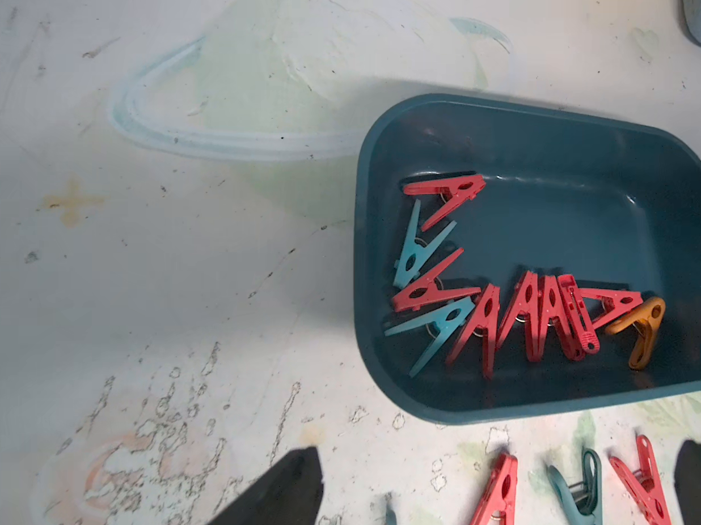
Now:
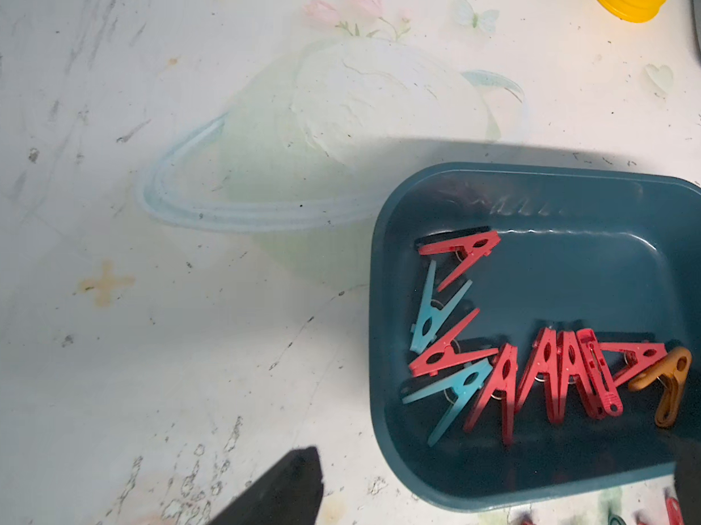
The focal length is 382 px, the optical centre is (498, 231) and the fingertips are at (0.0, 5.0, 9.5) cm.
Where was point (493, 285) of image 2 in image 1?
[478, 228]
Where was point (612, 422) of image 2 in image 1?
[589, 361]
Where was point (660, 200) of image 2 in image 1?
[643, 154]
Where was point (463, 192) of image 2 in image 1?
[449, 133]
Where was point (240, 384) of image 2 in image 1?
[218, 310]
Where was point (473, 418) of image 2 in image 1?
[455, 352]
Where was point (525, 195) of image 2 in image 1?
[511, 140]
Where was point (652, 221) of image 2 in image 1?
[634, 176]
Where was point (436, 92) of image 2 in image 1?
[423, 36]
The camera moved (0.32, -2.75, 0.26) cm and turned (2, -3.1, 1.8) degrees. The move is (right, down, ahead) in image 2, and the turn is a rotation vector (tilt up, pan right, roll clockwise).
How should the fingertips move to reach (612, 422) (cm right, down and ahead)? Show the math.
Match in image 1: (589, 361)
Lens distortion: small, but non-square pixels can throw off triangulation
Depth by eye ≈ 25.9 cm
Right of the camera ≈ 7.8 cm
Down from the camera ≈ 12.1 cm
Offset = (right, down, depth) - fingertips = (7.8, 12.1, 25.9) - (0.0, 5.0, 9.5) = (7.8, 7.1, 16.4) cm
Is that point where the fingertips would close? no
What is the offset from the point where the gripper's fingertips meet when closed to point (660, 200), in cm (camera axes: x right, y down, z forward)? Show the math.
Match in image 1: (643, 154)
Lens distortion: small, but non-square pixels can throw off triangulation
Depth by eye ≈ 27.2 cm
Right of the camera = (x - centre x) * depth / focal length = (660 - 498) * 27.2 / 382 = 11.5 cm
Down from the camera = (y - centre y) * depth / focal length = (200 - 231) * 27.2 / 382 = -2.2 cm
Offset = (right, down, depth) - fingertips = (11.5, -2.2, 27.2) - (0.0, 5.0, 9.5) = (11.5, -7.2, 17.7) cm
Is that point where the fingertips would close? no
